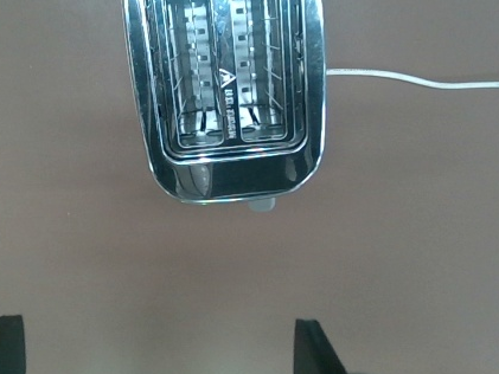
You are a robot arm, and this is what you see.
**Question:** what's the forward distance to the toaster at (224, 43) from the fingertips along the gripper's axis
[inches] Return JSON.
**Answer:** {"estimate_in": 8.9}

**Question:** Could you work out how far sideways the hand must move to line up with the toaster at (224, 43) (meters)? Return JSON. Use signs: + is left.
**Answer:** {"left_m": -0.038}

